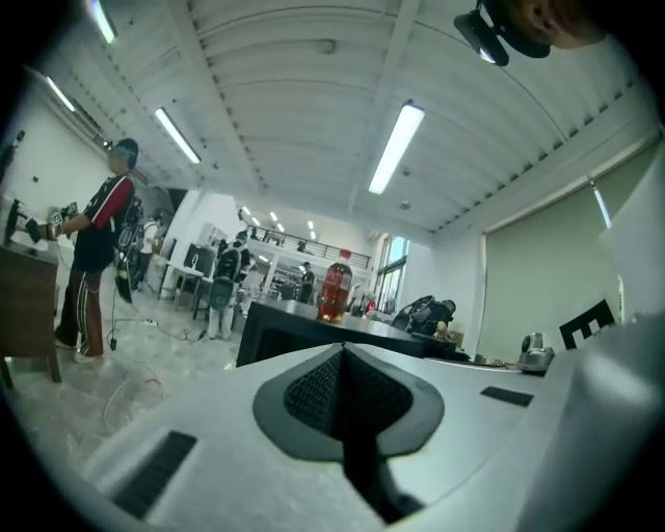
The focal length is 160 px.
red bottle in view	Yes
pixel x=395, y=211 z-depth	2.77 metres
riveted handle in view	No
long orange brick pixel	Can't see any long orange brick
